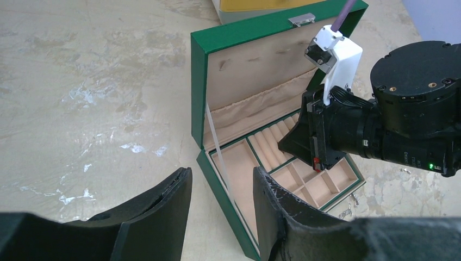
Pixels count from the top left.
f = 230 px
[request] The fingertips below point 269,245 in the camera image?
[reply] No
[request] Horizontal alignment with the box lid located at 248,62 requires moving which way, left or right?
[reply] Right
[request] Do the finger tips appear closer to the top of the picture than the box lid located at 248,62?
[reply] No
